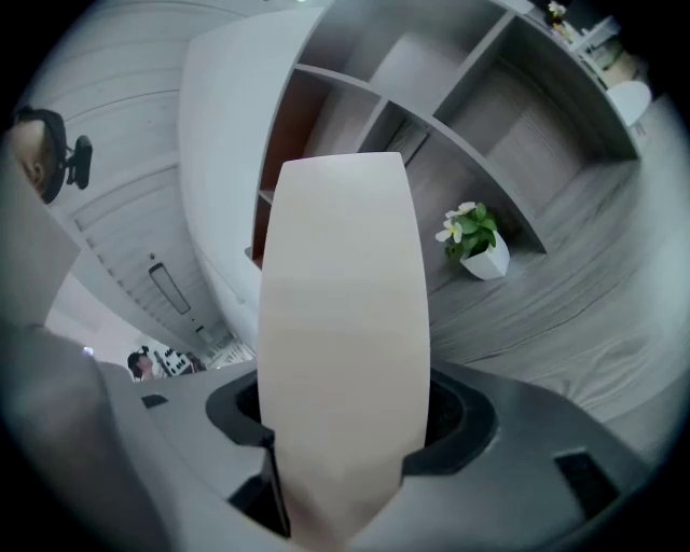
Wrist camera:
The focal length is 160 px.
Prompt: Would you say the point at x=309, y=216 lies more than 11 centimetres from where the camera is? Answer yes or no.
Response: No

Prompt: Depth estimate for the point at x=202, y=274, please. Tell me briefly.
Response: 223.8 centimetres from the camera.

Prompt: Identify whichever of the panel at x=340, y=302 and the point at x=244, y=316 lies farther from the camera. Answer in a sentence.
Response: The point at x=244, y=316, it's more distant.

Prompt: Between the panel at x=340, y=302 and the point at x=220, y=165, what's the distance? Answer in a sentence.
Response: It comes to 104.0 centimetres.

